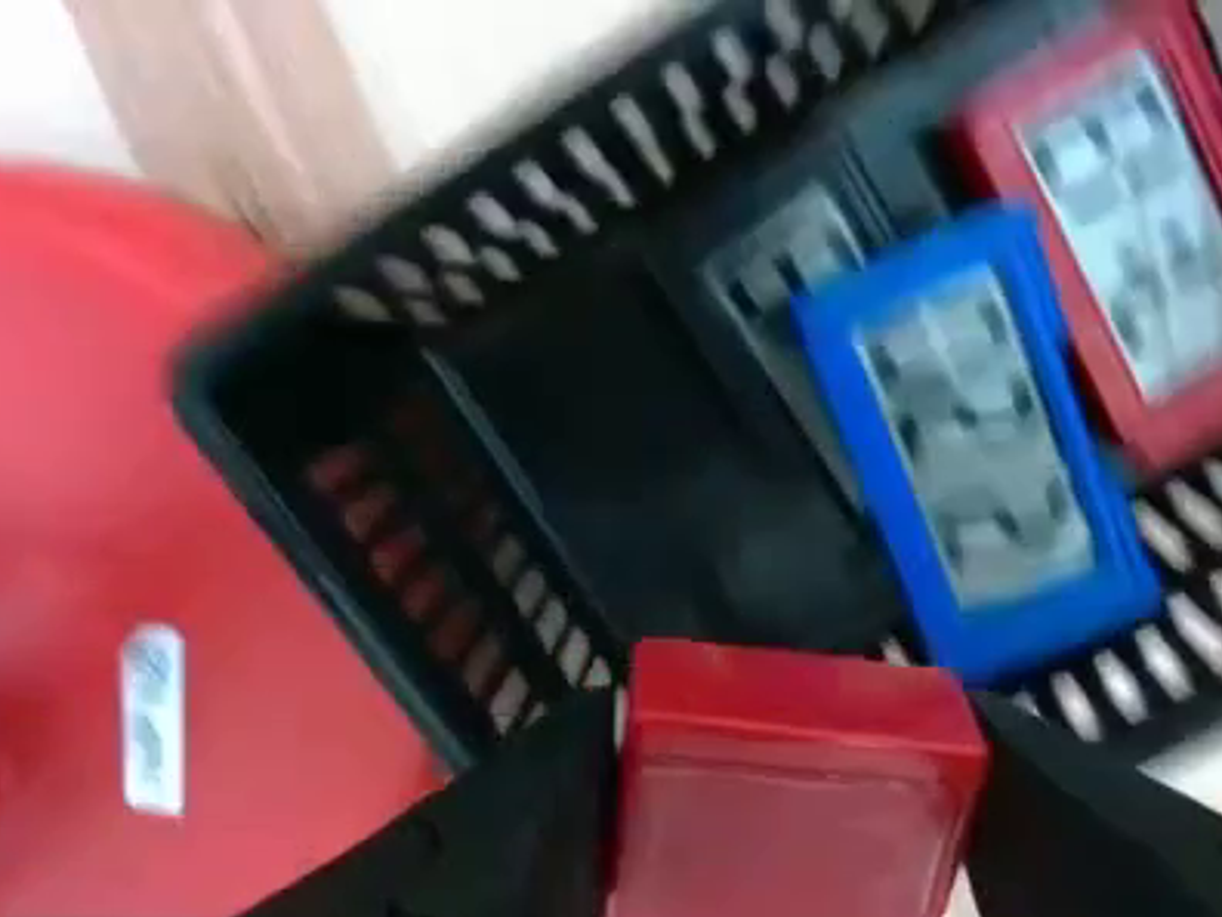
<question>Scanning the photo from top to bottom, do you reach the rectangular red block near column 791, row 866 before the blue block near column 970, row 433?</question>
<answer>no</answer>
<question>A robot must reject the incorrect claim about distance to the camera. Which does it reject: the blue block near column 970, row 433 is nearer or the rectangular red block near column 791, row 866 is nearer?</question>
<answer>the blue block is nearer</answer>
